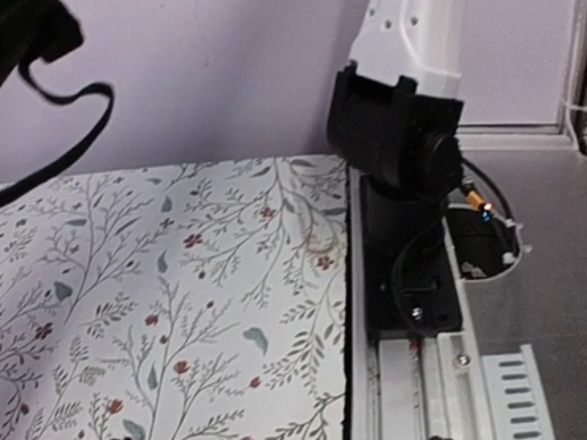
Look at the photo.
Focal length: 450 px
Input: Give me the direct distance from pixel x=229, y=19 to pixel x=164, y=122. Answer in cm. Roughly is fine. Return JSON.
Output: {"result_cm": 16}
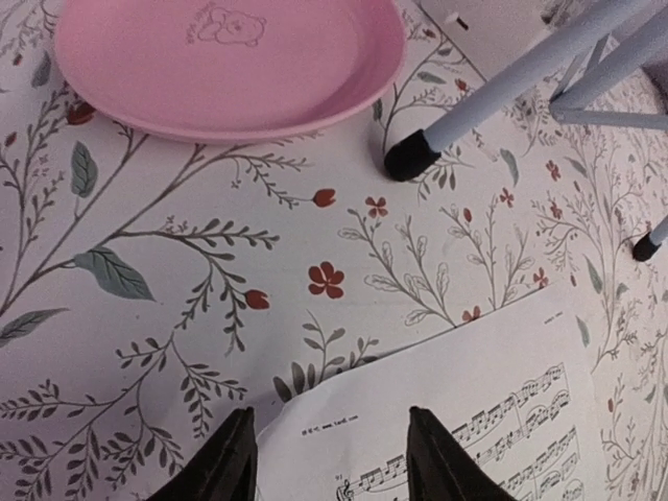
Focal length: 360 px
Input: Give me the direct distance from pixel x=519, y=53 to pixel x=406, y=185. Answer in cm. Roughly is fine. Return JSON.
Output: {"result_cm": 15}
